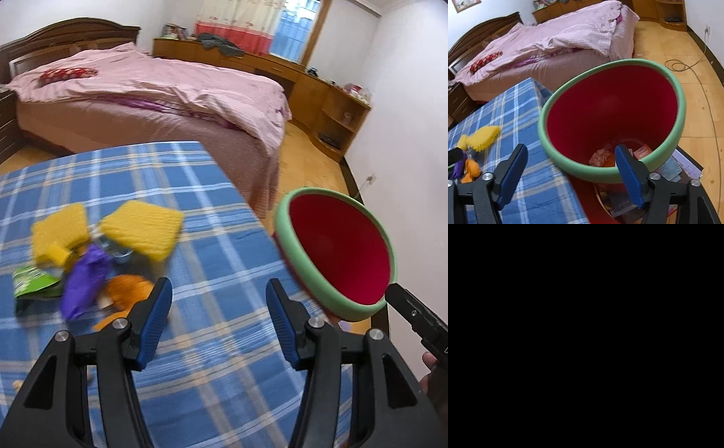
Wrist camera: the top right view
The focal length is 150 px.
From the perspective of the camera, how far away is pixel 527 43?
1.230m

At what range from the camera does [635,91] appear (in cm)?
31.9

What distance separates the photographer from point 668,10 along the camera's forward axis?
1729mm

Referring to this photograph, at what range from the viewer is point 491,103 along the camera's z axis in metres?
0.433

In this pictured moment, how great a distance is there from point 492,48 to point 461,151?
7.395 feet

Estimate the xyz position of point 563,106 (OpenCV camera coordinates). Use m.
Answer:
(-0.046, -0.011, 0.306)

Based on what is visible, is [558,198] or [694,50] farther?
[694,50]

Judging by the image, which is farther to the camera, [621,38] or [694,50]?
[694,50]

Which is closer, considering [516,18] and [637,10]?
[637,10]

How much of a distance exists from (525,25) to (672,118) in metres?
3.521

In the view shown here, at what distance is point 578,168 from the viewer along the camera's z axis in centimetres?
17.1

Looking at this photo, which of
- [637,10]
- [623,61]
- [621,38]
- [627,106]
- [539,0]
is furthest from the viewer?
[539,0]

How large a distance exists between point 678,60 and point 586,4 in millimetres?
2246

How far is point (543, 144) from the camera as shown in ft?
0.684

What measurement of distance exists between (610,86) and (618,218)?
337 millimetres

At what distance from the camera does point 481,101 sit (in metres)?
1.537

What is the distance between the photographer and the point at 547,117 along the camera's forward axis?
0.259m

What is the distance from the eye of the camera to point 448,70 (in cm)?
139.4

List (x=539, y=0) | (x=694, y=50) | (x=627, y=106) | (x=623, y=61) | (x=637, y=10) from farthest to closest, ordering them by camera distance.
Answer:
(x=539, y=0) > (x=637, y=10) > (x=694, y=50) > (x=627, y=106) > (x=623, y=61)

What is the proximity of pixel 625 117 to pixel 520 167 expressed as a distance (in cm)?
31.8

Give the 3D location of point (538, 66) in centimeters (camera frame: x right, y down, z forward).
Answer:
(-29.5, -28.4, 87.8)

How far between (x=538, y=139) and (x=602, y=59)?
582mm

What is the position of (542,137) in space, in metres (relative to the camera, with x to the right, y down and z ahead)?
(-0.064, 0.038, 0.216)
